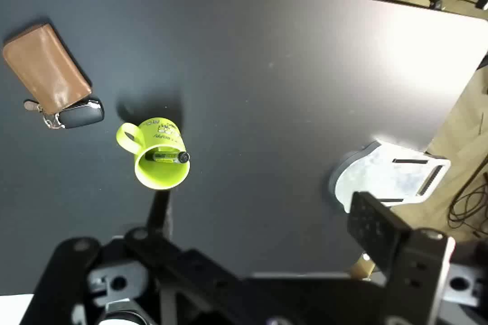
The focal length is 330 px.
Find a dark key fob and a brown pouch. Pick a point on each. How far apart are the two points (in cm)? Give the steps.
Dark key fob: at (85, 113), depth ≈ 53.5 cm
Brown pouch: at (37, 58), depth ≈ 46.5 cm
Difference in the image plane ≈ 8.0 cm
Depth difference = 53.5 - 46.5 = 7.0 cm
Distance = √(difference in the image plane² + depth difference²) = √(8.0² + 7.0²) = 10.6 cm
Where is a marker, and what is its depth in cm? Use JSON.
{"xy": [175, 157], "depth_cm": 52.3}
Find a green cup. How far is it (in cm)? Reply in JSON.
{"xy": [155, 134], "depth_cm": 53.2}
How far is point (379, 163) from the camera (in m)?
0.728
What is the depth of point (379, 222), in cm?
13.4
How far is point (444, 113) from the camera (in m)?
0.711
